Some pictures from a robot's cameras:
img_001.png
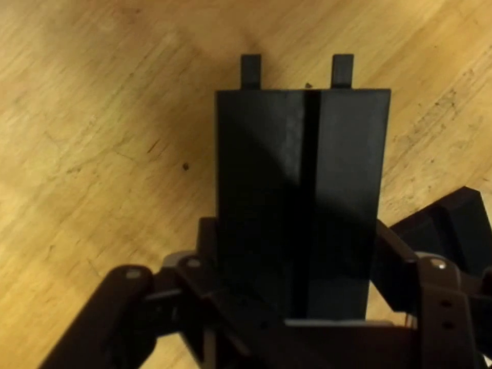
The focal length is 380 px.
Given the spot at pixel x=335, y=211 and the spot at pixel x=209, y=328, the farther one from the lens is the spot at pixel x=335, y=211.
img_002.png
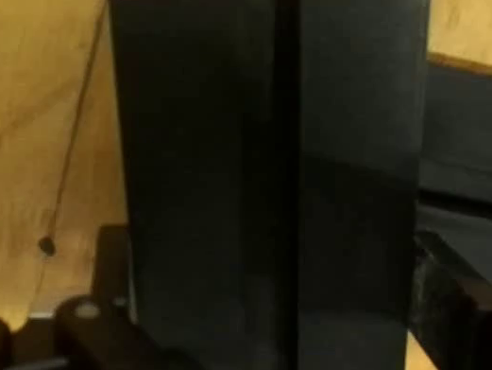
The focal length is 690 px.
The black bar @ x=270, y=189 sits 15.8 centimetres from the camera.
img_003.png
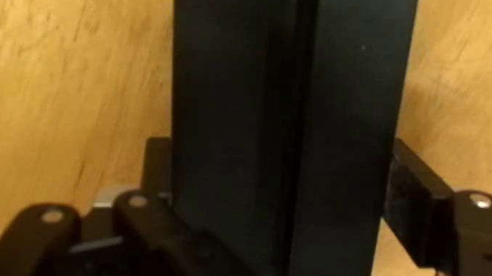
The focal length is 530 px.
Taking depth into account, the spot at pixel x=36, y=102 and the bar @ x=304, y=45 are 9.7 centimetres apart.
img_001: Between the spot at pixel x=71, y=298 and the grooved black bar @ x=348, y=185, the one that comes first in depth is the grooved black bar @ x=348, y=185.
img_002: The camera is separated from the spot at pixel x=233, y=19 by 14.3 centimetres.
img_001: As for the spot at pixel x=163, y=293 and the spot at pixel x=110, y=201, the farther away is the spot at pixel x=110, y=201.
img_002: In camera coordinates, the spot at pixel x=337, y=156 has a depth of 15.3 centimetres.
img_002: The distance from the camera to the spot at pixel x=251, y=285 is 16.6 centimetres.
